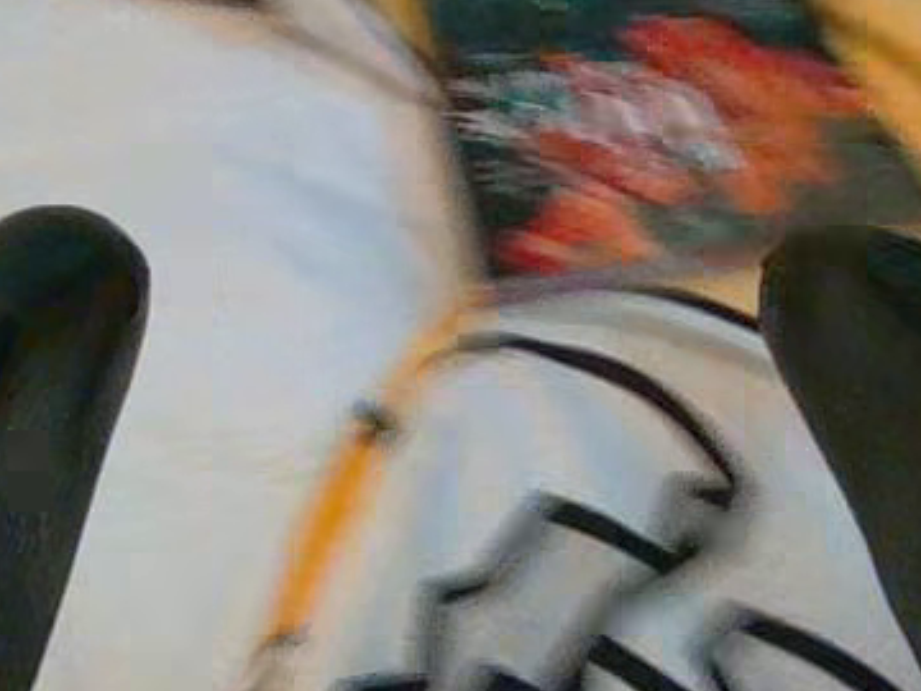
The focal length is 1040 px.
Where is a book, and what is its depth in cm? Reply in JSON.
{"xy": [651, 106], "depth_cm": 33.9}
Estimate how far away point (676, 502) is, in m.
0.24
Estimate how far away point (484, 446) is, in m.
0.26
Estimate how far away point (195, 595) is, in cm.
24.5
